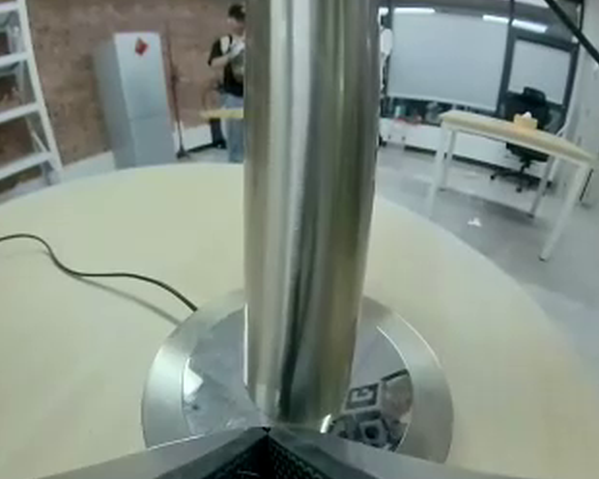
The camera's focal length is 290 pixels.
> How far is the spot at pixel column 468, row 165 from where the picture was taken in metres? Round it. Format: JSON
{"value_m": 3.6}
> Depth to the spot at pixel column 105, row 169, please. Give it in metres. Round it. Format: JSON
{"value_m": 2.9}
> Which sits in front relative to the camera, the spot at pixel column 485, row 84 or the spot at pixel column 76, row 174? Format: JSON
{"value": "spot at pixel column 76, row 174"}
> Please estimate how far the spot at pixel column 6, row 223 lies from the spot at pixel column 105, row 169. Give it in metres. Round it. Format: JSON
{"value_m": 3.2}
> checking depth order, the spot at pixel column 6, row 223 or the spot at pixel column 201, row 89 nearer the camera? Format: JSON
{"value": "spot at pixel column 6, row 223"}
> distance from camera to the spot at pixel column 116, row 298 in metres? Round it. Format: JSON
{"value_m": 0.2}
